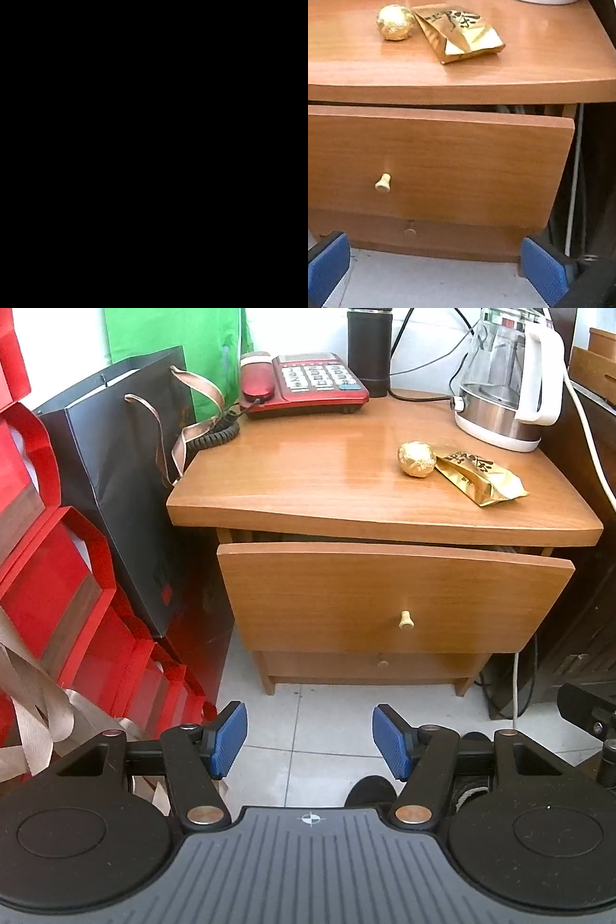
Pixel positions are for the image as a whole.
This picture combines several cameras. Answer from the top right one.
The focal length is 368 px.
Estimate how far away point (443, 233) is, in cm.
55.0
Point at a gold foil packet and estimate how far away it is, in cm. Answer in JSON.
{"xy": [457, 32], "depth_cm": 32.8}
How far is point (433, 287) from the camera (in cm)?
65.2
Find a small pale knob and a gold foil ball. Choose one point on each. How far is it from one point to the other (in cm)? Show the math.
Small pale knob: pixel (383, 183), depth ≈ 37.3 cm
Gold foil ball: pixel (395, 21), depth ≈ 33.9 cm
Offset in the image plane ≈ 16.0 cm
Depth offset = 37.3 - 33.9 = 3.4 cm
Total distance = √(offset in the image plane² + depth offset²) = √(16.0² + 3.4²) = 16.4 cm
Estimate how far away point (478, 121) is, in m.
0.317
